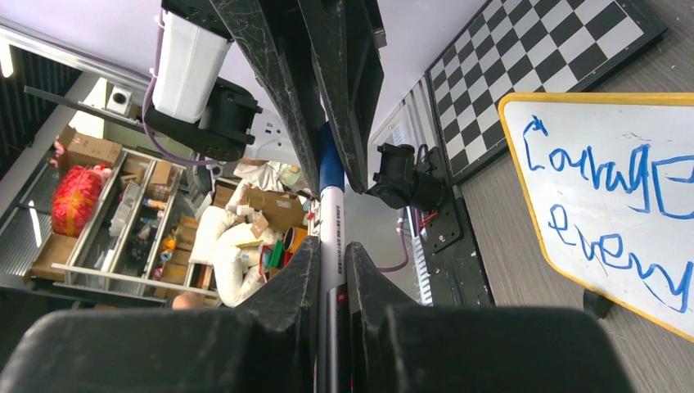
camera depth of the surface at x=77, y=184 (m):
3.34
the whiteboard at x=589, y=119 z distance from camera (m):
0.24
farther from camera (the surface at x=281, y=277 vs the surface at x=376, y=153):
surface at x=376, y=153
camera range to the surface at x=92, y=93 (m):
3.26
